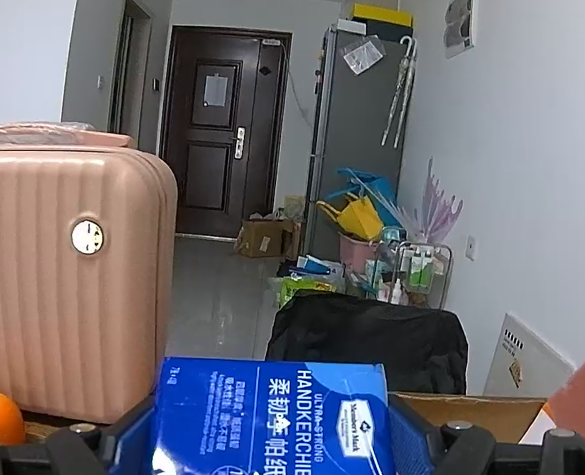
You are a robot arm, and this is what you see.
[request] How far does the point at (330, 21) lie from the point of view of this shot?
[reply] approximately 4.34 m
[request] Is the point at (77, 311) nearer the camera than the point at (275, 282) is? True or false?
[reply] true
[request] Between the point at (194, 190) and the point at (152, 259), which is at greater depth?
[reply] the point at (194, 190)
